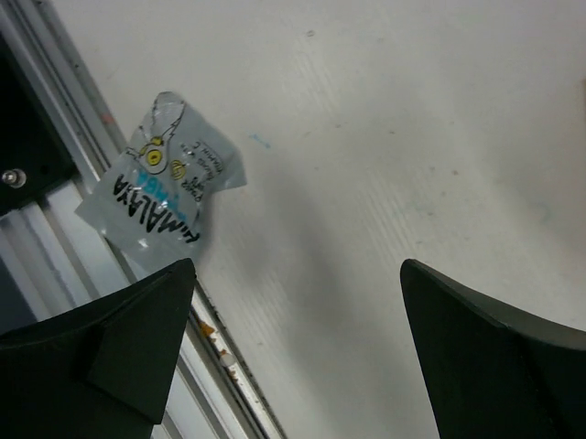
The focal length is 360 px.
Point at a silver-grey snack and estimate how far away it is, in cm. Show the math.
Position in the image: (145, 205)
Edges: (124, 251), (213, 127)
Size in the image = √((213 − 124)² + (251 − 127)²) = 153 px
Physical size ≈ 10.2 cm
Distance = focal length × physical size / size in the image = 360 × 10.2 / 153 = 24.0 cm
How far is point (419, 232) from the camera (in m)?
0.237
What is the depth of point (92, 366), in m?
0.077
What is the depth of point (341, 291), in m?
0.240
